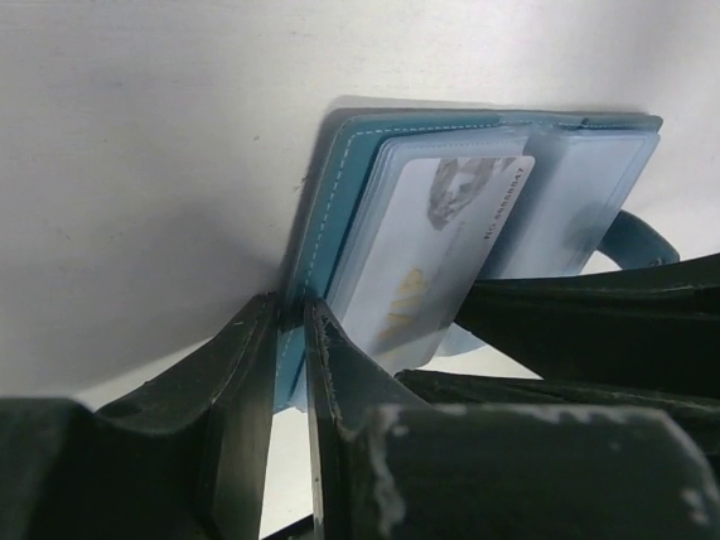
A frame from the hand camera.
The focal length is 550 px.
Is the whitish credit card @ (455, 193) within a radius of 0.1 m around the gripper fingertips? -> yes
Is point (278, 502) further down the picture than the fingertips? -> yes
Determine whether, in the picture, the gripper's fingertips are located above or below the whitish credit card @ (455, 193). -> below
